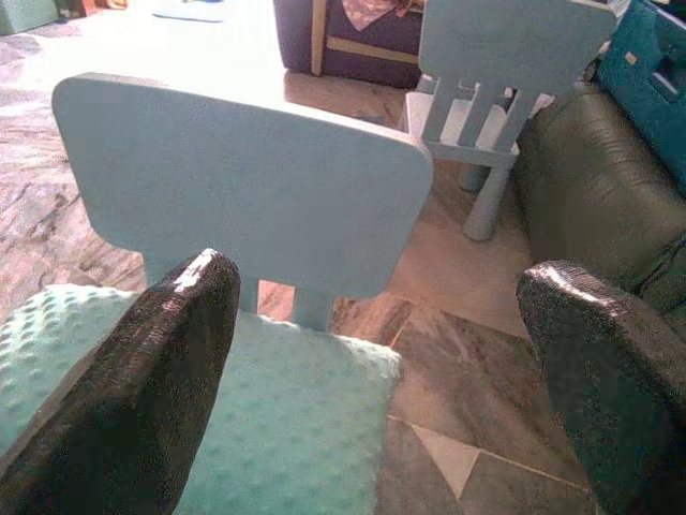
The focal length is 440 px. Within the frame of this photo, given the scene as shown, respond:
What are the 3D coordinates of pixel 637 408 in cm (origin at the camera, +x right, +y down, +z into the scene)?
(4.4, 2.3, 6.5)

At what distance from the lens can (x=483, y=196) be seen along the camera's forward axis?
1.220 m

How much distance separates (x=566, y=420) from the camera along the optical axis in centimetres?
8.5

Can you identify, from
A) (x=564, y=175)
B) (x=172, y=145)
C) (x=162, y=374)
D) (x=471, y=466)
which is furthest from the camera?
(x=564, y=175)

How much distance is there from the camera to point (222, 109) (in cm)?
39.8

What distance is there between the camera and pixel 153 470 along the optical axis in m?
0.064

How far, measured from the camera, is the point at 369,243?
448 millimetres

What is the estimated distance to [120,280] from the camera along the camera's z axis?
1.048 m

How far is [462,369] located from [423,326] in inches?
5.28

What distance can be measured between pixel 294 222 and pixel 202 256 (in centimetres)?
36.0

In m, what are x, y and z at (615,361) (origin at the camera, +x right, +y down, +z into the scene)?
(0.043, 0.017, 0.069)

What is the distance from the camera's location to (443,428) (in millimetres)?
887

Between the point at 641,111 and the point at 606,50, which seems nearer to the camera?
the point at 641,111

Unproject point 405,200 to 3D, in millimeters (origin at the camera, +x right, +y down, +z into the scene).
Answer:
(58, -50, 416)

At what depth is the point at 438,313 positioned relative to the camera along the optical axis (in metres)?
1.091

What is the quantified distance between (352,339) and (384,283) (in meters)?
0.075

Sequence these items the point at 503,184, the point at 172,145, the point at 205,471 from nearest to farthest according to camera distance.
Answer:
the point at 205,471
the point at 172,145
the point at 503,184

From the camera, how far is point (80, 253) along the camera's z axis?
1092 millimetres

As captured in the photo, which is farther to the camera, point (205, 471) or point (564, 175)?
point (564, 175)

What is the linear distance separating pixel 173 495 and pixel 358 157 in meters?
0.357

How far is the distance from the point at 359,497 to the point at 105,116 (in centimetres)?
41.4

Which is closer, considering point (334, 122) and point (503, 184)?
point (334, 122)

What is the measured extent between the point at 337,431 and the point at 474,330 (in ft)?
2.488
